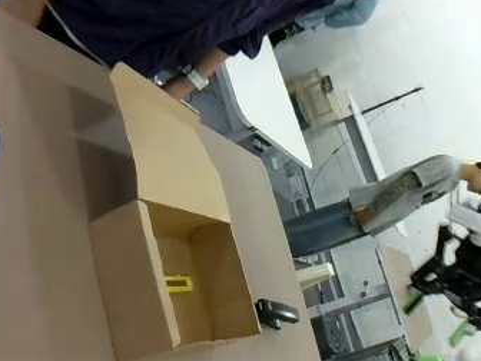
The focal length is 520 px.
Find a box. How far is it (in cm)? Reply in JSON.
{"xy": [132, 257], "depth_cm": 59.9}
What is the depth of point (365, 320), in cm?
358.1
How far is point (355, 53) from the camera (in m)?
4.345
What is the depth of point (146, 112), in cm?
70.7
